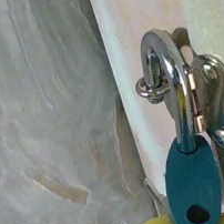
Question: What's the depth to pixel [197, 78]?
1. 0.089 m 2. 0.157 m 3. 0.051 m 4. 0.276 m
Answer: 1.

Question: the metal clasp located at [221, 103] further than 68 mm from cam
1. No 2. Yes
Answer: 2.

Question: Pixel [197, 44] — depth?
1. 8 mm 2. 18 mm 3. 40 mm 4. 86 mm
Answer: 4.

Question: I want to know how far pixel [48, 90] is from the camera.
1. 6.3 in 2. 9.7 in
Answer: 1.

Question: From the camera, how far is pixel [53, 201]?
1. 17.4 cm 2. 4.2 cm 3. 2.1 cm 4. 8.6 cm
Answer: 1.

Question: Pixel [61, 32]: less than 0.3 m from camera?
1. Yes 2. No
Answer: 1.

